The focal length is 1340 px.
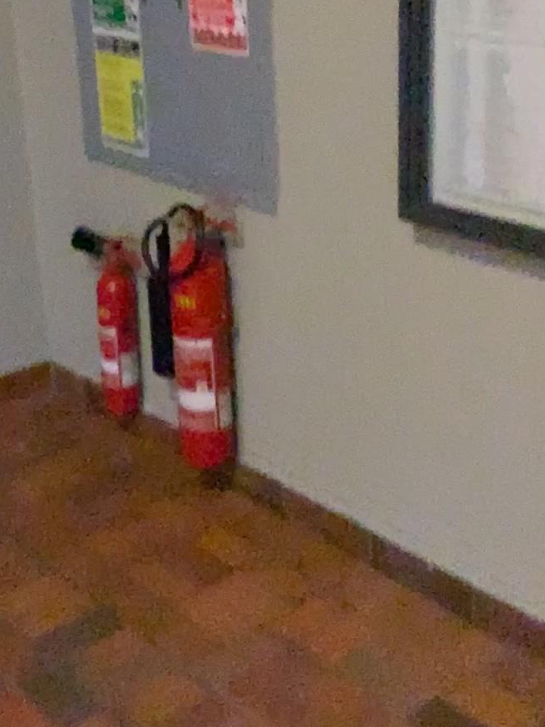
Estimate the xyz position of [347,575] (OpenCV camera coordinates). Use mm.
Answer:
(170, 481, 3089)

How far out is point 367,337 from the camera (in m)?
2.93

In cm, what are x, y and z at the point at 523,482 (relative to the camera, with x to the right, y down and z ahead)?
(49, 23, 269)

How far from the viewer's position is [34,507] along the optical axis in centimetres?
343

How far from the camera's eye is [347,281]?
9.60 feet

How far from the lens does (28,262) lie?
3.94 m

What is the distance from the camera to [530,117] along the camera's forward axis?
2.41m

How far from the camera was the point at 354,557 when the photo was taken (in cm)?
315

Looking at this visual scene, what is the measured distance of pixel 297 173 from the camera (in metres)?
2.96

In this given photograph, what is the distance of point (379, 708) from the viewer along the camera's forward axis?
8.75 ft

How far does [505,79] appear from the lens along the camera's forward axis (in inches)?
95.5

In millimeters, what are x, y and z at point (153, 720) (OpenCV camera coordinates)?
(-234, 700, 2653)
